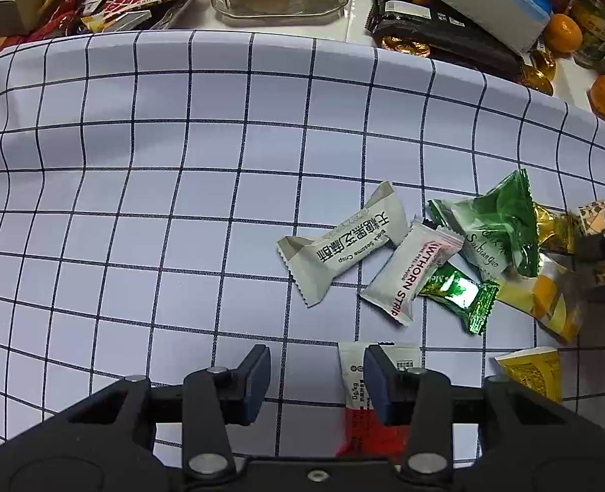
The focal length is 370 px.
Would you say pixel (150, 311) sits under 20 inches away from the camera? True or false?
true
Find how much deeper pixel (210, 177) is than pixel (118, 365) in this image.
around 1.5 inches
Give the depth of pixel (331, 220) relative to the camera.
around 9.3 inches
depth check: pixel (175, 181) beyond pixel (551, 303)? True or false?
true
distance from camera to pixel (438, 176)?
around 9.7 inches
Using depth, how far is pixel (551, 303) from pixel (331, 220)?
around 6.1 inches
